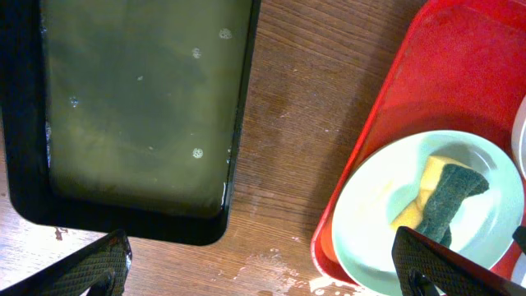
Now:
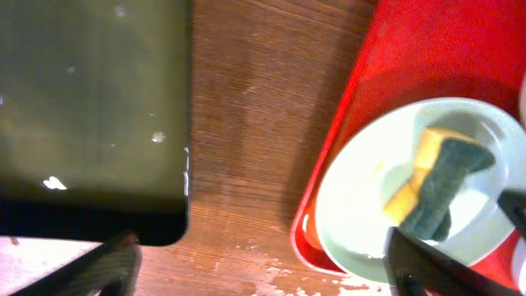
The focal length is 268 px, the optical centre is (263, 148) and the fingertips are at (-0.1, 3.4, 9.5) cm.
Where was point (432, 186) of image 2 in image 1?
[435, 205]
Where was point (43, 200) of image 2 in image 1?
[93, 199]
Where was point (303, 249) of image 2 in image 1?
[320, 259]
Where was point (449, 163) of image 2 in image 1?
[450, 185]
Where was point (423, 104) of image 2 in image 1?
[429, 135]
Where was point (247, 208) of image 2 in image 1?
[273, 218]
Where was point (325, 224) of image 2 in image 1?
[341, 236]
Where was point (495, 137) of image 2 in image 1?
[488, 167]
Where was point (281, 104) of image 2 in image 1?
[311, 128]
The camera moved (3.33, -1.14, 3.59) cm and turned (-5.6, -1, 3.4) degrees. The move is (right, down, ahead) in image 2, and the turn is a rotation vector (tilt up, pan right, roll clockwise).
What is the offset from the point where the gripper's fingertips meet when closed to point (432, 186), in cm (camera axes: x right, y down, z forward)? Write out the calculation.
Same point in image 1: (435, 205)
Lens distortion: small
With the camera's turn undone = (435, 205) rotated by (5.6, 1, -3.4) degrees = (442, 168)
Parallax in y = 168 − 186 = -18 px
Pixels from centre = 168 − 148 = 20 px
Depth = (focal length × move down − pixels from centre × move ahead) / parallax = (268 × (-1.14) − 20 × 3.59) / (-18) = (-305.52 − 71.8) / (-18) = -377.32 / (-18) = 21.0 cm
Right of the camera ≈ 13.4 cm
Down from the camera ≈ 3.0 cm
Offset = (right, down, depth) − fingertips = (13.4, 3.0, 21.0) − (-0.1, 3.4, 9.5) = (13.5, -0.4, 11.5) cm
Between the fingers? no
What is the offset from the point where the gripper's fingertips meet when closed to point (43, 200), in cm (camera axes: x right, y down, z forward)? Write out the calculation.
Same point in image 1: (93, 199)
Lens distortion: small
With the camera's turn undone = (93, 199) rotated by (5.6, 1, -3.4) degrees = (104, 181)
Parallax in x = 104 − 43 = 61 px
Pixels from centre = 104 − 263 = -159 px
Depth = (focal length × move right − pixels from centre × move ahead) / parallax = (268 × 3.33 − (-159) × 3.59) / 61 = (892.44 − (-570.81)) / 61 = 1463.25 / 61 = 24.0 cm
Right of the camera ≈ -20.0 cm
Down from the camera ≈ 4.7 cm
Offset = (right, down, depth) − fingertips = (-20.0, 4.7, 24.0) − (-0.1, 3.4, 9.5) = (-19.9, 1.3, 14.5) cm
Between the fingers? no
